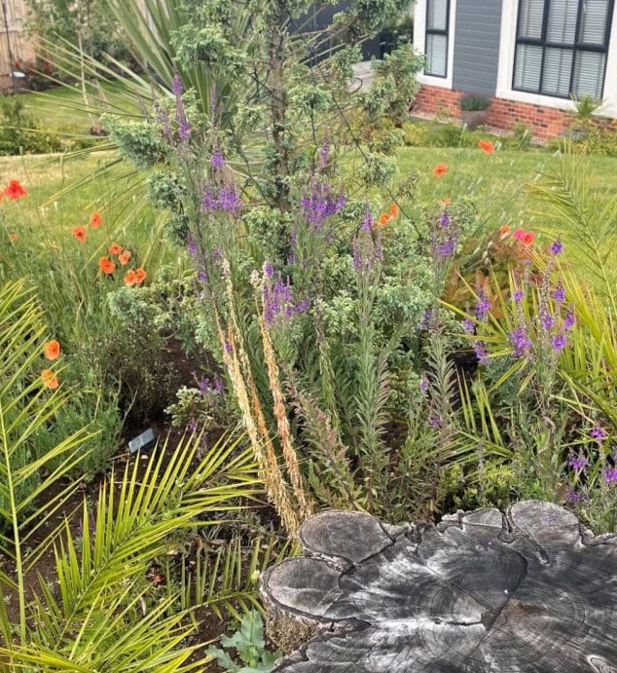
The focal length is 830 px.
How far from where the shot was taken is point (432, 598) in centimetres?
181

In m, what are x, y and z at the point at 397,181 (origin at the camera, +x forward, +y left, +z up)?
(6.47, -0.69, 1.20)

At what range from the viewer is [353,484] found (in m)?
2.54

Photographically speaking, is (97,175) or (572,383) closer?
(572,383)

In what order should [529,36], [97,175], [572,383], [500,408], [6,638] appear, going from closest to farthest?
1. [6,638]
2. [572,383]
3. [500,408]
4. [97,175]
5. [529,36]

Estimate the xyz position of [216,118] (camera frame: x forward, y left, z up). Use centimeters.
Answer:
(324, 36, 84)

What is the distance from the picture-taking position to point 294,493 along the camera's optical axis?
2.53 meters

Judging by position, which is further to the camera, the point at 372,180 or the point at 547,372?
the point at 372,180

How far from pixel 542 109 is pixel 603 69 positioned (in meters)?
1.11

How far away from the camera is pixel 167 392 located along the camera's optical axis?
3620 millimetres

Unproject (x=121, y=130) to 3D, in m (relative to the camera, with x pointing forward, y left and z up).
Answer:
(2.99, 0.67, 0.74)

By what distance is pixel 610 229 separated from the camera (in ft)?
12.1

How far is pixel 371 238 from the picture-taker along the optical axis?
256cm

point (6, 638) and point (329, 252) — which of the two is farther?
point (329, 252)

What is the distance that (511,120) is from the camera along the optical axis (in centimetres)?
1420

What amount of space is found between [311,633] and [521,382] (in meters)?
1.25

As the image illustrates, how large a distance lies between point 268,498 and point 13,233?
223cm

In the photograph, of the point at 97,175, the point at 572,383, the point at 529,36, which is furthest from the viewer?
the point at 529,36

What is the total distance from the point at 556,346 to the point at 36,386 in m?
1.77

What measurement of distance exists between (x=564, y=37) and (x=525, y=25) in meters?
0.99

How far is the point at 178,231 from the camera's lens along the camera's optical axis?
3.15 metres

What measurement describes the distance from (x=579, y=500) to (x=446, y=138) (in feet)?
32.5

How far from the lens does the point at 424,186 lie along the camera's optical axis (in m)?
7.25
